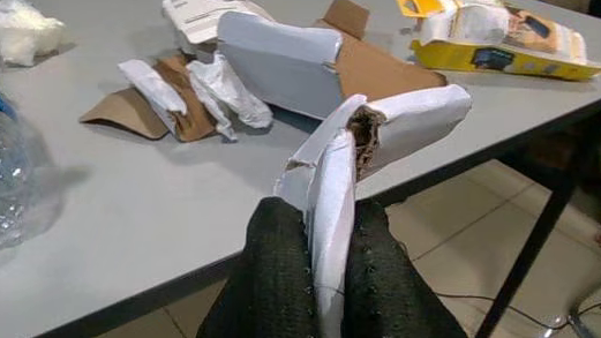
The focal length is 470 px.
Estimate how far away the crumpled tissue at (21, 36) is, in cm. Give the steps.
True size: about 5.3 cm
Edges: (5, 63), (38, 10)
Size in pixels = sqrt((38 - 5)^2 + (63 - 10)^2) = 62 px
Distance from the camera = focal length * true size / size in pixels = 470 * 5.3 / 62 = 40.2 cm
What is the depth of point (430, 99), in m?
0.083
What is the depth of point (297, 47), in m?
0.274
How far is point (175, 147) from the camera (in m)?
0.310
